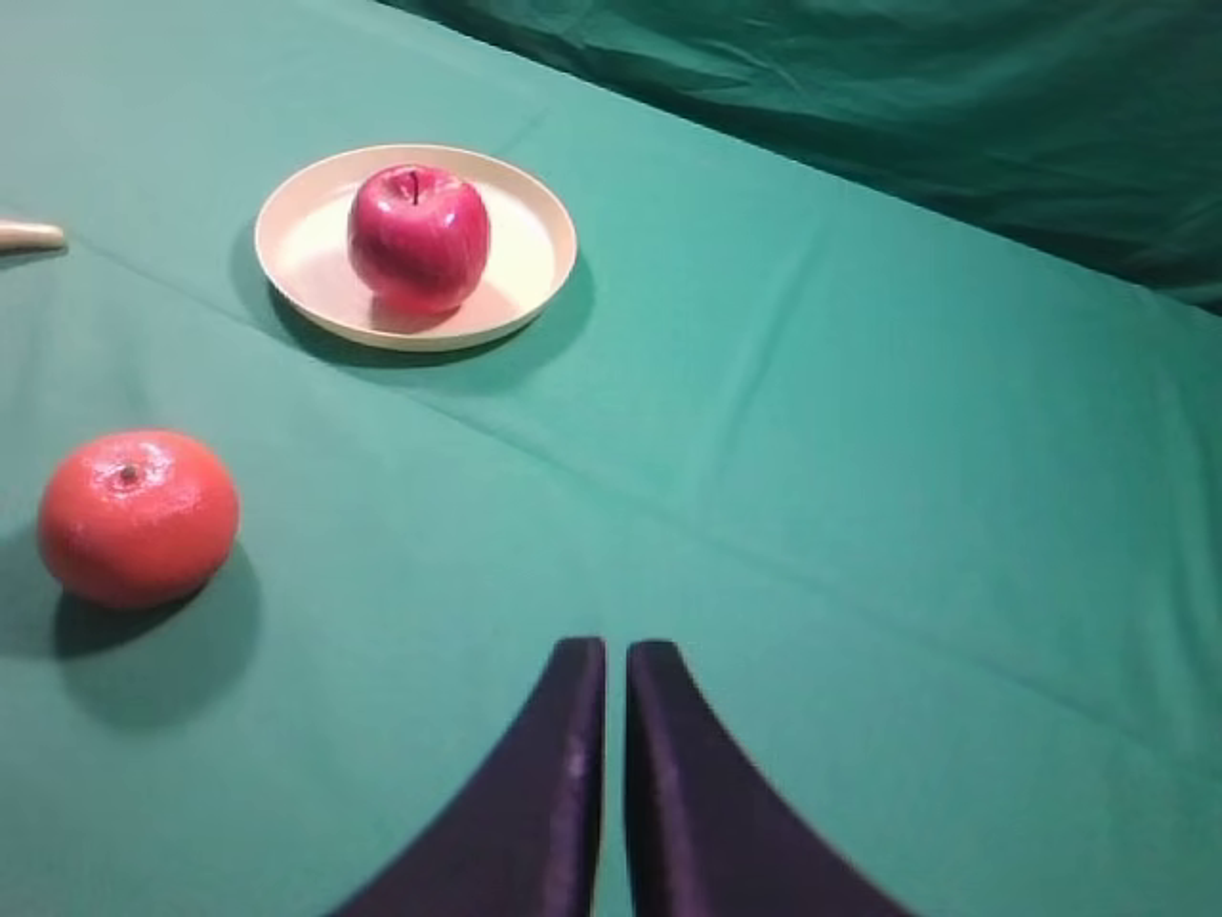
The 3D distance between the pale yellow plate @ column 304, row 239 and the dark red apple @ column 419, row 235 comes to 0.115 m.
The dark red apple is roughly 0.075 m across.
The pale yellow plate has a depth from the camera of 0.562 m.
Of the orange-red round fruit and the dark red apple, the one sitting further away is the dark red apple.
